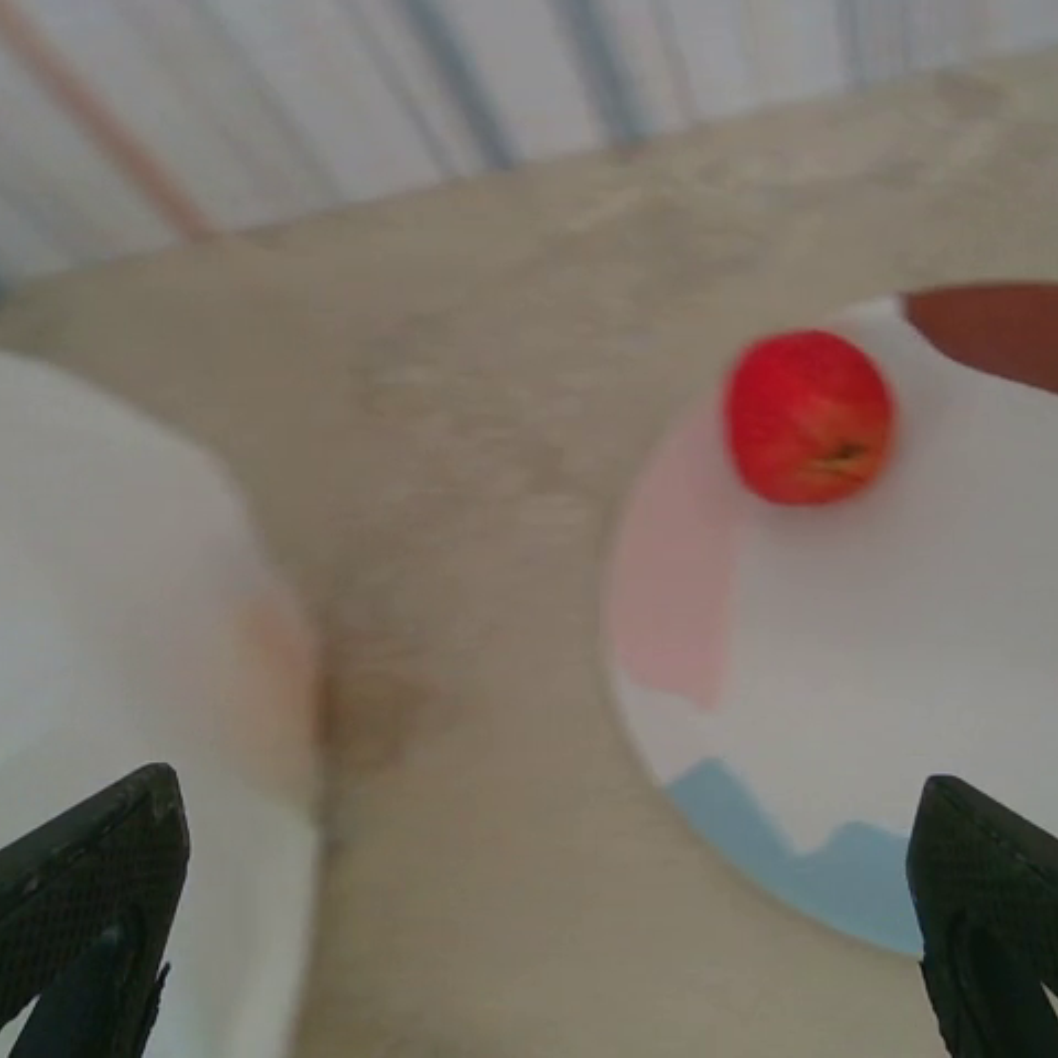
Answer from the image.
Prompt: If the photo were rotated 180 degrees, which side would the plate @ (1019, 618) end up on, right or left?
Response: Left.

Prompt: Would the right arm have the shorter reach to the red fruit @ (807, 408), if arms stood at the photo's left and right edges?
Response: Yes.

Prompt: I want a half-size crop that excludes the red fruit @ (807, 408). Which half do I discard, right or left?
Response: Right.

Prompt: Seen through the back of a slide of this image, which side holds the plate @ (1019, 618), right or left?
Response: Left.

